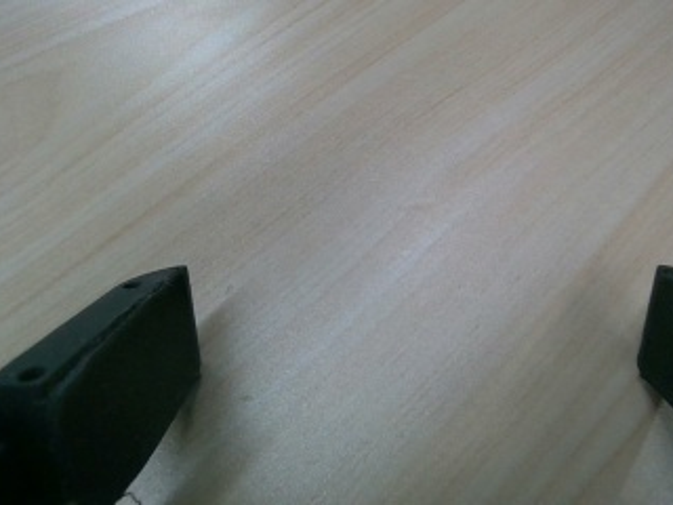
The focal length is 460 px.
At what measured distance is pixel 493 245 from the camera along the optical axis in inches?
4.30

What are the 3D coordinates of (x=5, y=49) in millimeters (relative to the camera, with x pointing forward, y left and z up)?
(152, 104, 64)

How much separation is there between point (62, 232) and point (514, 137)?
12.2 centimetres

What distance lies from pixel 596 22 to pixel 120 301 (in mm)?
162

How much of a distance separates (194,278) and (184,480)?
0.144 ft

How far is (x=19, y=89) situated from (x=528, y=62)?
155 millimetres

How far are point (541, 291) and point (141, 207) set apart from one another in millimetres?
102

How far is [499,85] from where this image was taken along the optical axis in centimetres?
13.4

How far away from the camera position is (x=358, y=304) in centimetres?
10.6

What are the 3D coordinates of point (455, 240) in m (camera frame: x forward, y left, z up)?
(0.111, -0.029, 0.003)

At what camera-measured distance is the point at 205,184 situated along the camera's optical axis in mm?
125

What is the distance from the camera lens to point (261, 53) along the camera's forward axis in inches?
5.73

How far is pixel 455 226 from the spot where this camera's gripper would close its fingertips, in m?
0.018

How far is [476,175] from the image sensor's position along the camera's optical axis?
119mm

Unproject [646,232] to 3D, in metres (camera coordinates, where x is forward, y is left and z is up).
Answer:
(0.107, -0.077, 0.005)

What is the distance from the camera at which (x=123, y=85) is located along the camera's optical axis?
0.468 ft

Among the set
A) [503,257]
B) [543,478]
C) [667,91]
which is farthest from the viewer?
[667,91]

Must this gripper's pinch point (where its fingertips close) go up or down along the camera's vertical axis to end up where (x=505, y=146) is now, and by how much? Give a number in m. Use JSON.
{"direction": "up", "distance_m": 0.037}

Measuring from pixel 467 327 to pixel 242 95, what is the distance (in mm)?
93

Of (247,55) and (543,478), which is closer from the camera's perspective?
(543,478)

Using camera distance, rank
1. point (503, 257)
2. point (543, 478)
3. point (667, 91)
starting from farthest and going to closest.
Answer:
point (667, 91), point (503, 257), point (543, 478)

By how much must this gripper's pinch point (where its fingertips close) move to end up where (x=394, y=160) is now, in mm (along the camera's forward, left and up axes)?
(11, 3, 32)

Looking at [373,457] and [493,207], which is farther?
[493,207]

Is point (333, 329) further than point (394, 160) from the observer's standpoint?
No

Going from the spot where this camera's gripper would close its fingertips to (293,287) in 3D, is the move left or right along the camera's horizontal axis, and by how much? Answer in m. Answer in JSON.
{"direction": "left", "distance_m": 0.029}

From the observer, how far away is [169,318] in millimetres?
78

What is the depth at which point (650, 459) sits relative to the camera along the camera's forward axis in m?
0.084
